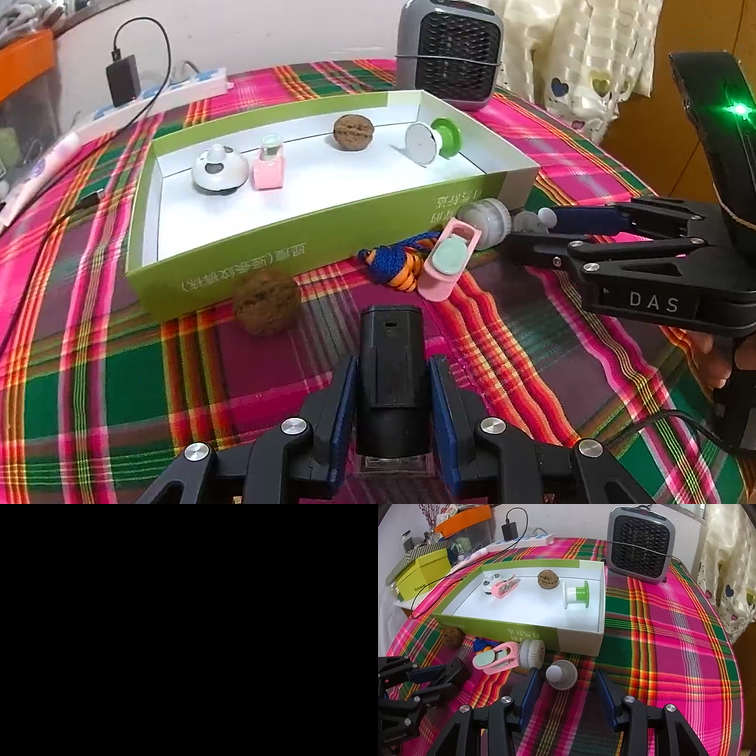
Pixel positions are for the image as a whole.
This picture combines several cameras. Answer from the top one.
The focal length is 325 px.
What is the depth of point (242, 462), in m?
0.066
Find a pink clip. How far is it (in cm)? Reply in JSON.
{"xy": [446, 261], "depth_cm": 14.3}
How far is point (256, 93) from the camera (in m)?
0.333
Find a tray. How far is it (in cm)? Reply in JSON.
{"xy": [296, 245], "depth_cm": 14.0}
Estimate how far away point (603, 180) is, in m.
0.279
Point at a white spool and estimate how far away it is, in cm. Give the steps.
Pixel: (484, 220)
Edges: (474, 202), (501, 242)
Apparent size = sqrt((501 - 474)**2 + (242 - 202)**2) = 48 px
True size ~ 2.6 cm
Depth = focal length * true size / apparent size = 325 * 2.6 / 48 = 17.6 cm
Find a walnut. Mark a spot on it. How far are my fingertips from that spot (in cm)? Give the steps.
Where the fingertips would meet: pixel (391, 365), depth ~ 13.1 cm
Walnut: pixel (267, 301), depth ~ 12.1 cm
Ahead = object depth - fingertip depth = 12.1 - 13.1 = -1.0 cm
Right of the fingertips ~ -4.9 cm
Down from the fingertips ~ -2.7 cm
Distance = sqrt(ahead**2 + right**2 + down**2) = sqrt((-1.0)**2 + (-4.9)**2 + (-2.7)**2) = 5.7 cm
